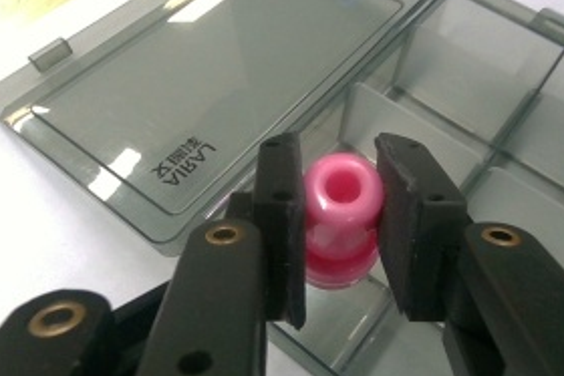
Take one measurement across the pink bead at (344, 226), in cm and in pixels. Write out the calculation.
True span ~ 3.6 cm
Opposite edges: (344, 153), (344, 286)
Apparent span = 286 - 153 = 133 px
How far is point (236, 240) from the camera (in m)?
0.077
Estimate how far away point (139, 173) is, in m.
0.202
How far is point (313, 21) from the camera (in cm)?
25.8
